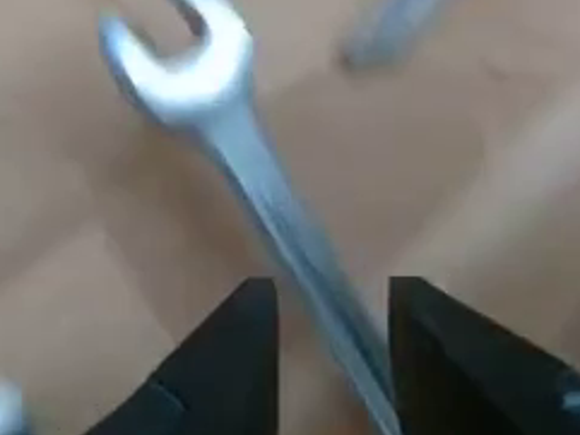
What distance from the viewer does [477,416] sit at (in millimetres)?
76

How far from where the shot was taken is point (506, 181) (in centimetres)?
20.9

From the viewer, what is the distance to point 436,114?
20.4 cm

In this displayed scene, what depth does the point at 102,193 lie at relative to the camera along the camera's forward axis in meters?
0.151

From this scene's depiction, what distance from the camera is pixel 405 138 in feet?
0.643

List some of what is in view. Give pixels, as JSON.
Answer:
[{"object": "slim silver open-ended wrench", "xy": [203, 99]}]

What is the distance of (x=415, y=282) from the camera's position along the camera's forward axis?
108mm

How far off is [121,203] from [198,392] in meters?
0.088

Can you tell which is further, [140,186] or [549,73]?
[549,73]

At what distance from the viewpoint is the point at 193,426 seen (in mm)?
65

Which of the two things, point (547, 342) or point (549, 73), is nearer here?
point (547, 342)

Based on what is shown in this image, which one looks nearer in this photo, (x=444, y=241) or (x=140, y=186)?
(x=140, y=186)

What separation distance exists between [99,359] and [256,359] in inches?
2.79

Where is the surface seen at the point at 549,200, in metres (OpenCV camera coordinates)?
(0.071, -0.005, 0.215)

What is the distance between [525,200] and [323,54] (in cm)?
6.8

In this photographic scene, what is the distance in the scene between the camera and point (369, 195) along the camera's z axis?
185mm

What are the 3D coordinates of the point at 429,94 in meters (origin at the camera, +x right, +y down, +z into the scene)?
(0.037, -0.033, 0.205)

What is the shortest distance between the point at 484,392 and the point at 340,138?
117mm
